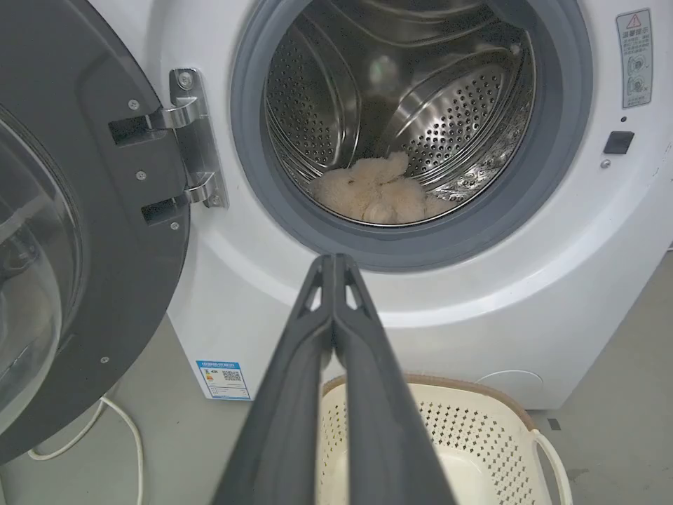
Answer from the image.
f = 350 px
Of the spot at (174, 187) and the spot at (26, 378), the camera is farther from the spot at (174, 187).
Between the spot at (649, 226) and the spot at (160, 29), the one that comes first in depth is the spot at (160, 29).
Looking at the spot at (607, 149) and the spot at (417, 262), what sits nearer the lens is the spot at (607, 149).
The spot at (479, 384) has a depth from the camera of 18.8 in.
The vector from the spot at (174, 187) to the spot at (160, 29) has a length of 5.3 in.
